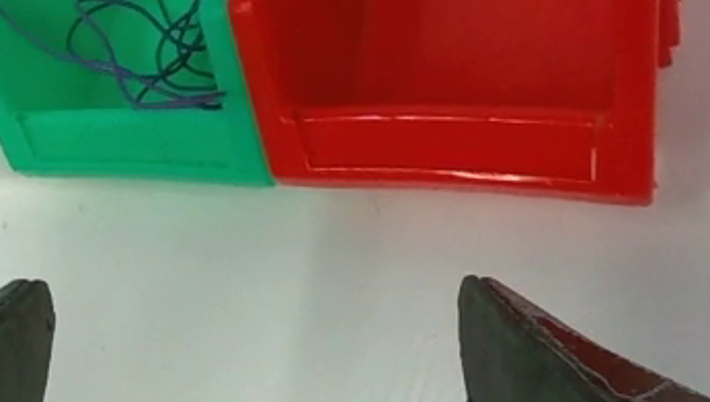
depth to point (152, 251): 34.8 cm.
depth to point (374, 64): 33.3 cm.
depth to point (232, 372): 31.9 cm.
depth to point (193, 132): 30.5 cm.
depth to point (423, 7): 33.3 cm.
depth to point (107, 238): 35.8 cm.
